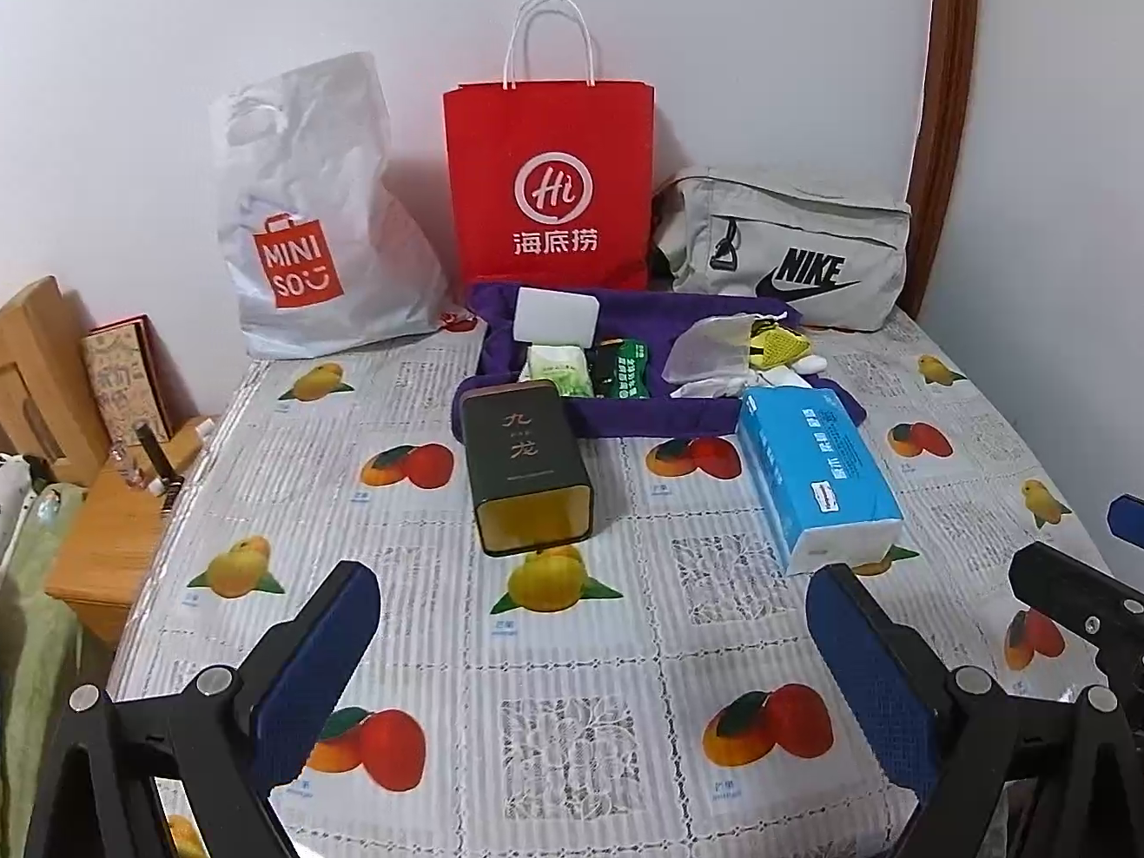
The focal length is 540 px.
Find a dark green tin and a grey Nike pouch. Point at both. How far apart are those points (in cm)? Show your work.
Dark green tin: pixel (529, 462), depth ≈ 36.2 cm
Grey Nike pouch: pixel (785, 249), depth ≈ 59.4 cm
Gap in the image plane ≈ 36.1 cm
Depth gap = 59.4 - 36.2 = 23.2 cm
Total distance = sqrt(gap in the image plane^2 + depth gap^2) = sqrt(36.1^2 + 23.2^2) = 42.9 cm
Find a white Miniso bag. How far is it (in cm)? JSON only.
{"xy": [316, 232], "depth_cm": 44.7}
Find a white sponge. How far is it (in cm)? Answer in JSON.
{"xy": [557, 316], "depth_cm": 53.4}
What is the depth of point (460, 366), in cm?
55.6
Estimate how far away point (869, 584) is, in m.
0.35
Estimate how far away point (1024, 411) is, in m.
0.60
